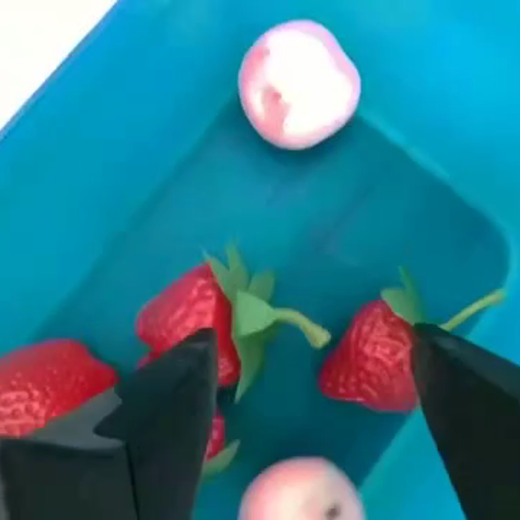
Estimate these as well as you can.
[request] If the gripper were lined up over the teal tupperware but meant to reach the red strawberry at (25, 389), which way should it shift in the image, right or left? Return JSON.
[reply] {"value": "left"}
[request] If the teal tupperware were nudged slightly to the left in the image, would the gap between it and the small round pink toy fruit at (298, 72) in the photo shrink? Return JSON.
[reply] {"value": "yes"}
[request] If the red strawberry at (25, 389) is struck on the side facing away from the small round pink toy fruit at (298, 72), which way does it get knocked from the camera's view, left or right? Return JSON.
[reply] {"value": "right"}
[request] Does a band rising from the image's bottom edge touch the teal tupperware before it touches the small round pink toy fruit at (298, 72)? Return JSON.
[reply] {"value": "yes"}
